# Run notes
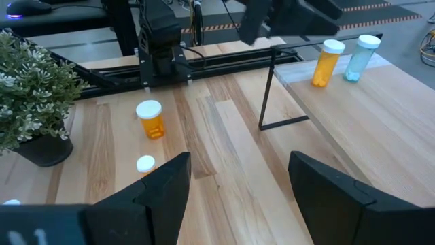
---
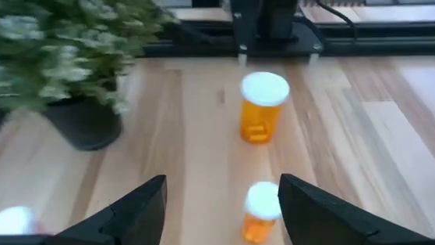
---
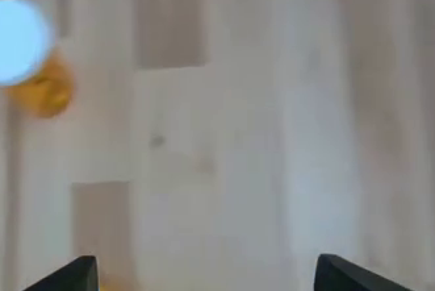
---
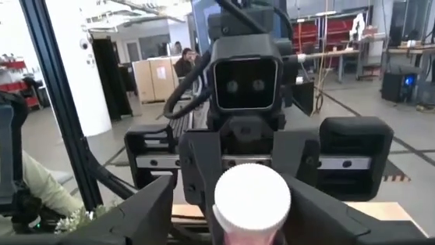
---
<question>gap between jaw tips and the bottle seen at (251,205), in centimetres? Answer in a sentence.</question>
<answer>The distance from the fingertips to the bottle seen at (251,205) is 2.8 cm.</answer>
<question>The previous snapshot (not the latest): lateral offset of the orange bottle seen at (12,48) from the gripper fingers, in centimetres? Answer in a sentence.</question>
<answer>Measured sideways from the fingers, the position of the orange bottle seen at (12,48) is 9.0 cm left.</answer>
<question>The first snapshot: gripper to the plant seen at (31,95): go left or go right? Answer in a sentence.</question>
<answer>Relative to the gripper, the plant seen at (31,95) is on the left.</answer>
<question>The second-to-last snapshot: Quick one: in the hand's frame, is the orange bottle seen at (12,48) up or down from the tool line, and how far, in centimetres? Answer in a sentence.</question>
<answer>Looking through the wrist camera, the vertical separation between the gripper's forward line and the orange bottle seen at (12,48) is 5.3 cm up.</answer>
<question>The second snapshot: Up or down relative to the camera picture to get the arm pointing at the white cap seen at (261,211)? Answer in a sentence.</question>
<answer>For the fingers to point right at the white cap seen at (261,211), the wrist-cam view says move down.</answer>
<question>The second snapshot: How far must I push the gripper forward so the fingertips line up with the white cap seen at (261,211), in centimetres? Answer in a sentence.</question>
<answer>The remaining forward travel before the fingers are even with the white cap seen at (261,211) is 4.7 cm.</answer>
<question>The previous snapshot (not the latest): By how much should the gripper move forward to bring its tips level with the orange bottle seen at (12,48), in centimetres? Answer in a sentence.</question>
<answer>The axial distance from the jaws to the orange bottle seen at (12,48) is 13.1 cm.</answer>
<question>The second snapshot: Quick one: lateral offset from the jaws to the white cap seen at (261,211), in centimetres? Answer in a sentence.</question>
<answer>The TCP must translate sideways to align with the white cap seen at (261,211), by 3.0 cm right.</answer>
